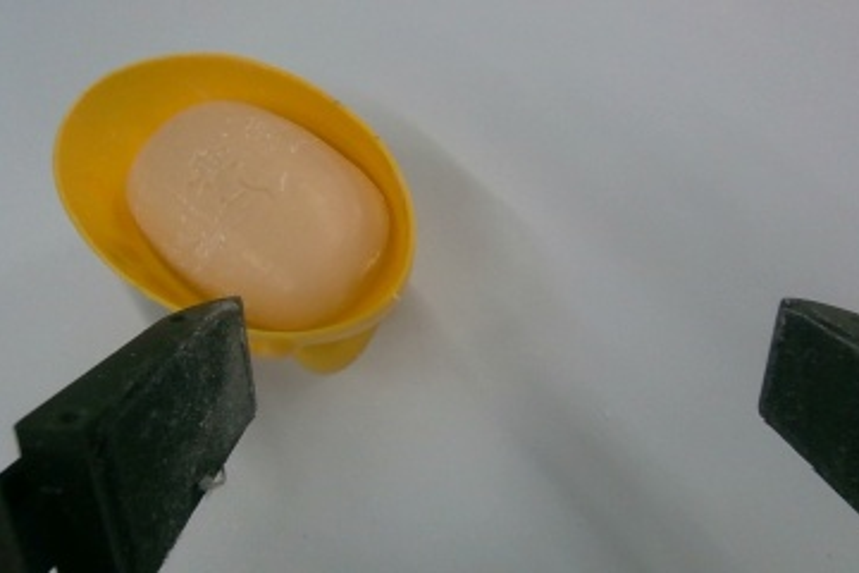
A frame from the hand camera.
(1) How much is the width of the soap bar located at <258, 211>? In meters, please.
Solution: About 0.055m.
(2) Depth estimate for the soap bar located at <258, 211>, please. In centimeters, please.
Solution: The soap bar located at <258, 211> sits about 14.4cm away.
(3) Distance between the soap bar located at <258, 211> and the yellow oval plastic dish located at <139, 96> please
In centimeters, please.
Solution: Just about 6.8cm.
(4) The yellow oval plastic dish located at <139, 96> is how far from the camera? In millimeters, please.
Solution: I'd estimate 167mm.
